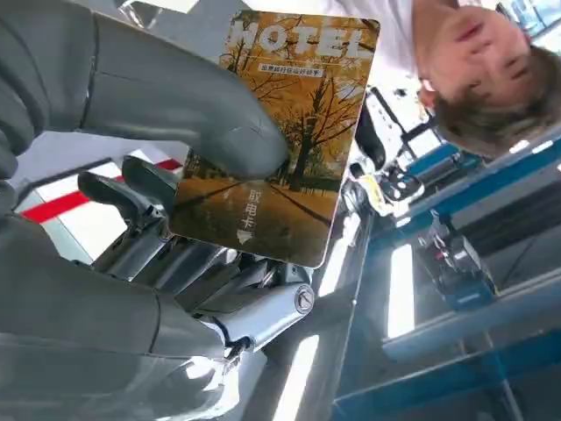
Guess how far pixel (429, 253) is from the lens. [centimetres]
about 235.5 centimetres
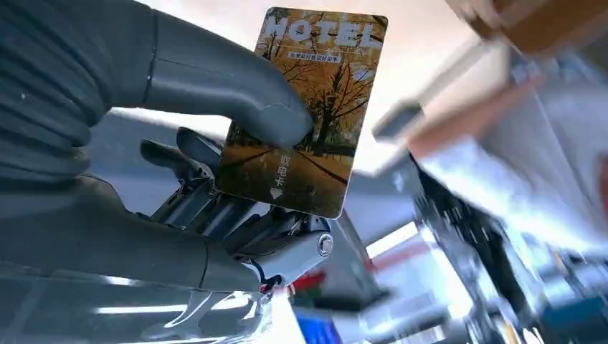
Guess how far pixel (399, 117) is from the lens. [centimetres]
about 49.3 centimetres
